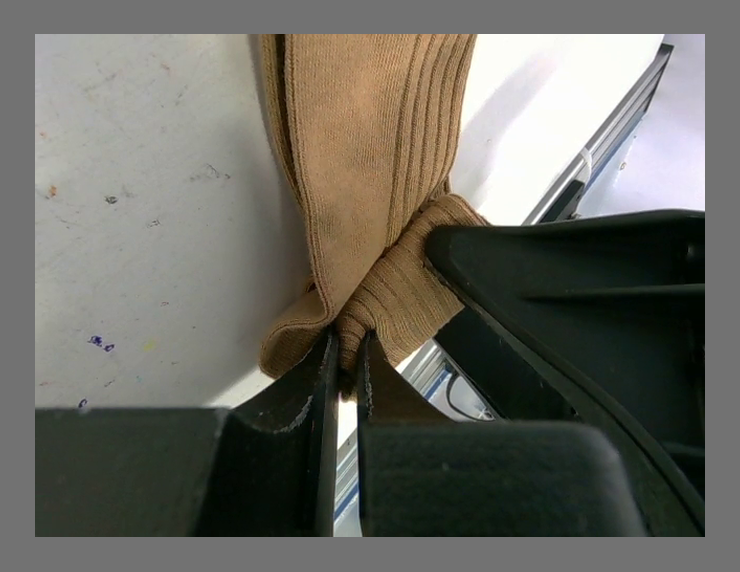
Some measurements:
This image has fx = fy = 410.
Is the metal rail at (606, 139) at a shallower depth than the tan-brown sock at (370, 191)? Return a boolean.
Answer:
False
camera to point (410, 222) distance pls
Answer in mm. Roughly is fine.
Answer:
144
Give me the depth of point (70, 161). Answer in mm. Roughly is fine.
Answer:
67
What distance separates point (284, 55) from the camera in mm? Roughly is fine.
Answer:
85
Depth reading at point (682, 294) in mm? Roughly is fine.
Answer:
101
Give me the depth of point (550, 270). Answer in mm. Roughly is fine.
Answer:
120
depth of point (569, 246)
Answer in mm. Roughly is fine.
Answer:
123
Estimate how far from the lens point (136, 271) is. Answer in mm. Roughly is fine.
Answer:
86
